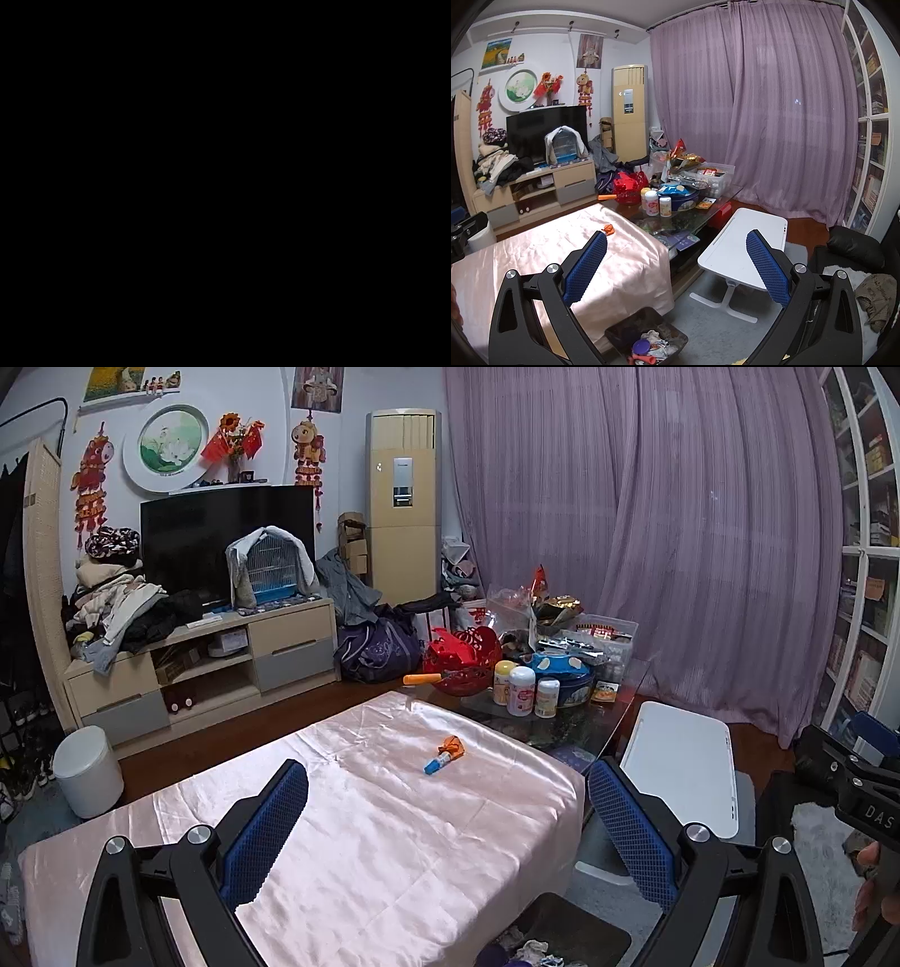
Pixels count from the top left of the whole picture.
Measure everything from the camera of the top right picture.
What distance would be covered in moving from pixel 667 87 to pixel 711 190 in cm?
183.4

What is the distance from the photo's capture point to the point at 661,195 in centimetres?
77.0

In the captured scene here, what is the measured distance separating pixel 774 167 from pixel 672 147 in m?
1.381

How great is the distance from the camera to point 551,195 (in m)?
1.631

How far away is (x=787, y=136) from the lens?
4.389 ft

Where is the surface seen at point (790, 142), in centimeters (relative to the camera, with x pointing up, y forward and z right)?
(39.6, 133.5, 108.7)

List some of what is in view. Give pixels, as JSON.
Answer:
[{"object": "round purple lid", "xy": [640, 342]}, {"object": "cluttered glass coffee table", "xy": [697, 216]}]

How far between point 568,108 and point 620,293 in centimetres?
220.2

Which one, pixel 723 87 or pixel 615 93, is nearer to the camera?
pixel 723 87

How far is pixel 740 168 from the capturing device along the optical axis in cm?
176.0

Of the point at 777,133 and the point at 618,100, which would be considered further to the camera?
the point at 618,100

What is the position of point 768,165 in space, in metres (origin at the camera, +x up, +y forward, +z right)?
(0.191, 1.534, 0.926)

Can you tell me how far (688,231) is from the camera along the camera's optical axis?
2.179ft

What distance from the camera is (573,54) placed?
157.6 cm

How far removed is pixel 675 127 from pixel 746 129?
98.7 centimetres

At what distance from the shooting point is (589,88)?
1.962 meters

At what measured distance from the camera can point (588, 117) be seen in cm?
207.2
